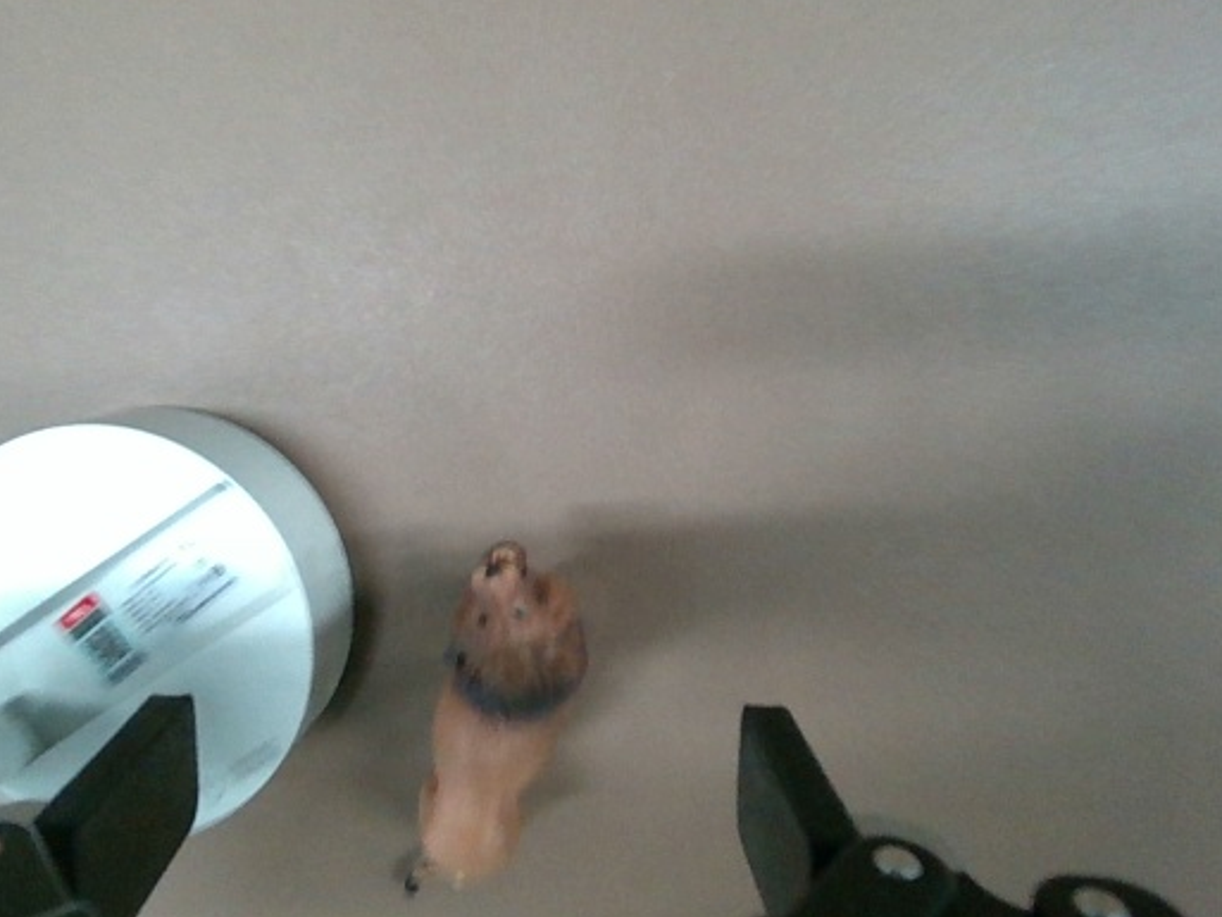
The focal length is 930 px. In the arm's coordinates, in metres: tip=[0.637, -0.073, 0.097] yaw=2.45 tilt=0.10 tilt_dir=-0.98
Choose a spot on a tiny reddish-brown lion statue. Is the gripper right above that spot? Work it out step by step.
Tiny reddish-brown lion statue: pixel (501, 710)
Spot straight below the gripper: (496, 683)
Offset right in the picture ≈ 0.001 m
Offset up in the picture ≈ -0.006 m
Picture right, in the arm's axes = (cos(yaw), sin(yaw)) = (cos(2.45), sin(2.45)) = (-0.770, 0.638)
Picture up, in the arm's axes = (-sin(yaw), cos(yaw)) = (-0.638, -0.770)
Move = offset right × picture right + offset up × picture up = 0.001 × (-0.770, 0.638) + (-0.006) × (-0.638, -0.770) = (0.003, 0.005) m
Goal = tip + move = (0.637, -0.073) + (0.003, 0.005) = (0.640, -0.068) m
Distance to move = √(0.003² + 0.005²) = 0.006 m
Lined up (within 0.02 m)? 0.006 < 0.02, so yes
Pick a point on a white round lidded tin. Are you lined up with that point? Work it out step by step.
White round lidded tin: pixel (141, 589)
Spot straight below the gripper: (496, 683)
Offset right in the picture ≈ -0.106 m
Offset up in the picture ≈ 0.009 m
Picture right, in the arm's axes = (cos(yaw), sin(yaw)) = (cos(2.45), sin(2.45)) = (-0.770, 0.638)
Picture up, in the arm's axes = (-sin(yaw), cos(yaw)) = (-0.638, -0.770)
Move = offset right × picture right + offset up × picture up = -0.106 × (-0.770, 0.638) + 0.009 × (-0.638, -0.770) = (0.076, -0.075) m
Goal = tip + move = (0.637, -0.073) + (0.076, -0.075) = (0.713, -0.148) m
Distance to move = √(0.076² + (-0.075)²) = 0.107 m
Lined up (within 0.02 m)? 0.107 ≥ 0.02, so no
